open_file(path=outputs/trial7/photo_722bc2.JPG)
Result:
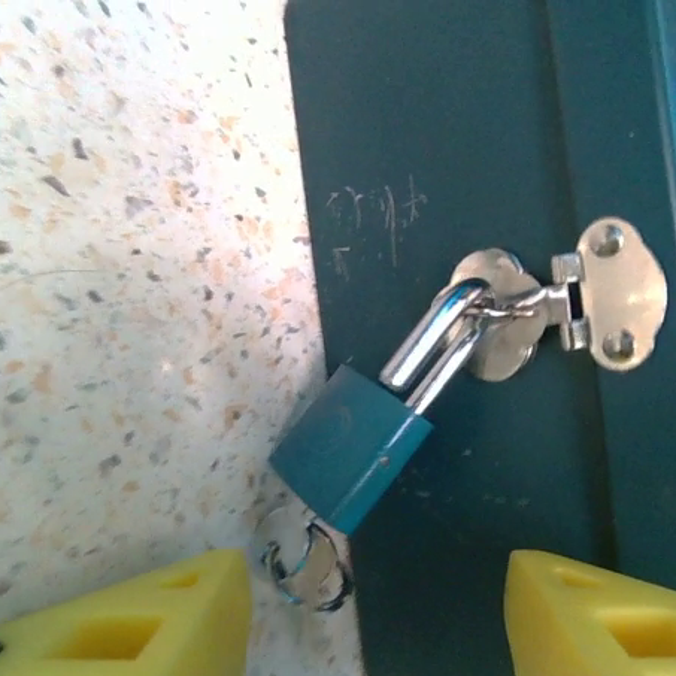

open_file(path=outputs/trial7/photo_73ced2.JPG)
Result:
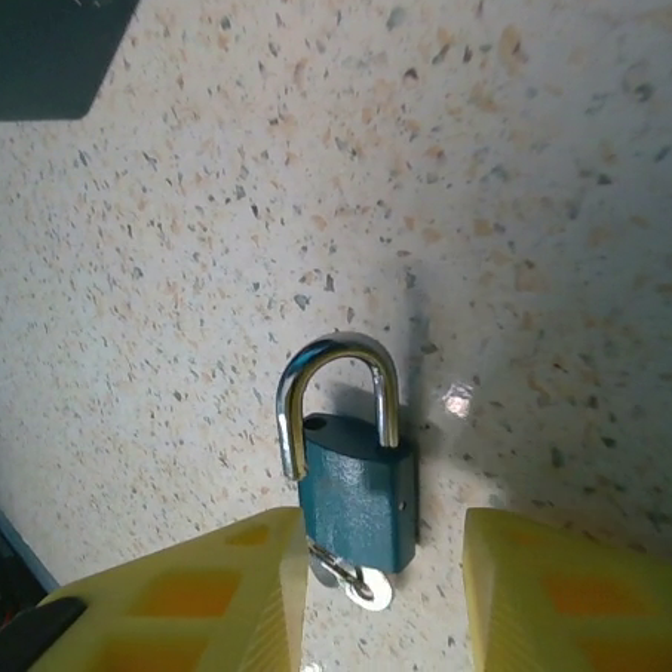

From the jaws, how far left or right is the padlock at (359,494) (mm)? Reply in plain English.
4 mm left or so.

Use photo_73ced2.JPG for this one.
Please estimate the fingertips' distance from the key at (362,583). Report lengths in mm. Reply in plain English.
Close to 32 mm.

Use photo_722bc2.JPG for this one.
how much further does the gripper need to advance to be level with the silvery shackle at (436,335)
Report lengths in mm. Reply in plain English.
25 mm forward.

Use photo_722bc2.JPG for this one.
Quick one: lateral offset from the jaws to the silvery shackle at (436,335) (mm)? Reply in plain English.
Estimate: 10 mm right.

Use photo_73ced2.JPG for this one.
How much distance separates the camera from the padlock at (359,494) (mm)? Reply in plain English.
Looks like 104 mm.

